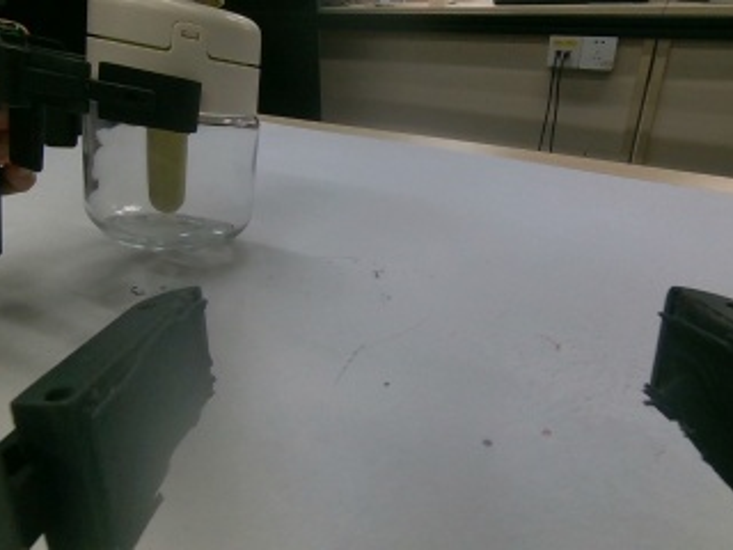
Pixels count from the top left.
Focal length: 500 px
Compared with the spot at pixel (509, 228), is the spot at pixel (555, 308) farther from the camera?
Nope
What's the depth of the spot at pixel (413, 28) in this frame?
About 1.491 m
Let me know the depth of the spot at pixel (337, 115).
About 1.775 m
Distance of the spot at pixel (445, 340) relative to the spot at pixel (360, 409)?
About 0.055 m
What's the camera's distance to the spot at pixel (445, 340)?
About 0.224 m
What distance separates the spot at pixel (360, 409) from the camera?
About 0.190 m
